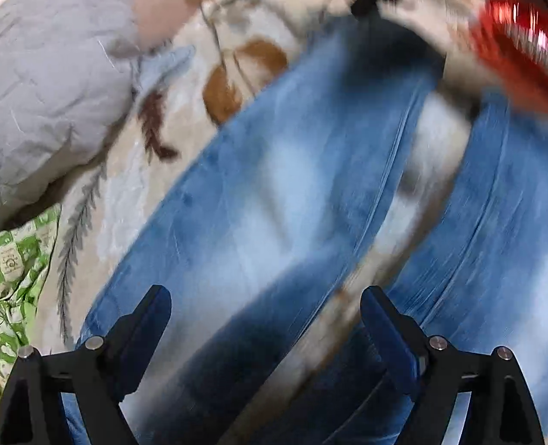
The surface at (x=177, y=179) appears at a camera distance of 0.22 metres.
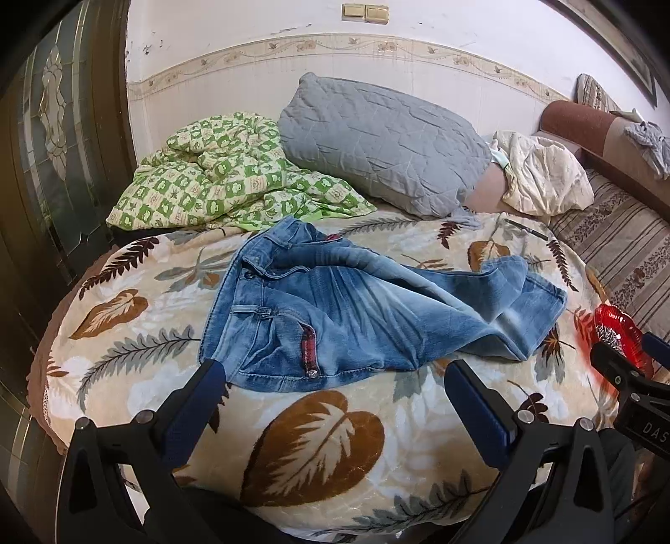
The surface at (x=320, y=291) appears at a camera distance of 0.34 metres.
